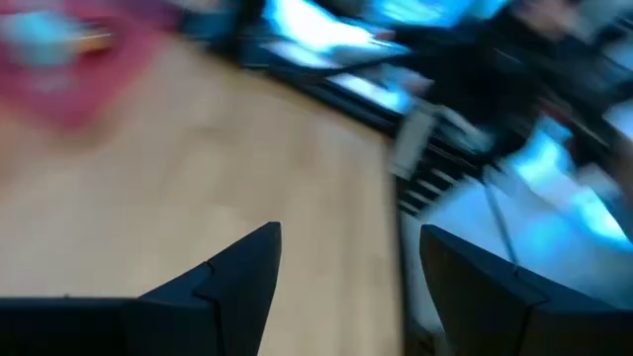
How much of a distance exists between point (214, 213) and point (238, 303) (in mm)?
337

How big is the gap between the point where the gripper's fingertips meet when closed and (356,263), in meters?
0.35

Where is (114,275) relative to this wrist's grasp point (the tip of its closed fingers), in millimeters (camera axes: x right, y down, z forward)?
(-204, 70, 191)

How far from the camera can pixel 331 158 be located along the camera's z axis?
21.68 inches

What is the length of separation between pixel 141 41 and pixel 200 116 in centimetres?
16.4

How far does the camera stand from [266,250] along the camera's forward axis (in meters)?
0.09

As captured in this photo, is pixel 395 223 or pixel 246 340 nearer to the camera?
pixel 246 340

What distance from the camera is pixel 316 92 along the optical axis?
624 mm

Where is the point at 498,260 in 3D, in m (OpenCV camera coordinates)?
(0.044, 0.019, 0.077)

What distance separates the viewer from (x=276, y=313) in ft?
1.16

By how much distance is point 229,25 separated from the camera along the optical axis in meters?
0.54

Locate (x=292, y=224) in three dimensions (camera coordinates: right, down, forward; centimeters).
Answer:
(-3.7, 5.9, 43.3)

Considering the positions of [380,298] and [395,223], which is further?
[395,223]

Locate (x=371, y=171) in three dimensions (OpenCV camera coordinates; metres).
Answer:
(0.095, -0.018, 0.587)

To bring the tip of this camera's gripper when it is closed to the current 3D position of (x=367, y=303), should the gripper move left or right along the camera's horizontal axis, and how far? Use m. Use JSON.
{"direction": "right", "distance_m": 0.053}

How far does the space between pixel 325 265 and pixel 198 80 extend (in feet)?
1.13

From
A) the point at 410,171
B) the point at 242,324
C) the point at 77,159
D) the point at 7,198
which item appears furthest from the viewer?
the point at 410,171

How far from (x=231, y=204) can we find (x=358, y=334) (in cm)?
22.4

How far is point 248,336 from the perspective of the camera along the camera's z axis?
0.08 m

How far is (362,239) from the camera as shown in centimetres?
48.0

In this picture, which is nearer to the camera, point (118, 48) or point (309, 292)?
point (309, 292)

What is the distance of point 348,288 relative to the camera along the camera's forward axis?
0.42 meters

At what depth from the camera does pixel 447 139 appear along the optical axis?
68.9cm

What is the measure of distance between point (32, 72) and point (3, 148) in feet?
0.28

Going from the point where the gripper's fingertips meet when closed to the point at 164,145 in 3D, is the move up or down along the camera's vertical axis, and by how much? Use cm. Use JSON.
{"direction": "up", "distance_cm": 6.4}

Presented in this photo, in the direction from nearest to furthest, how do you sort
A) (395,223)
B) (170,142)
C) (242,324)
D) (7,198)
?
(242,324), (7,198), (170,142), (395,223)

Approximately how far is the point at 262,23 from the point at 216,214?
1.165 feet
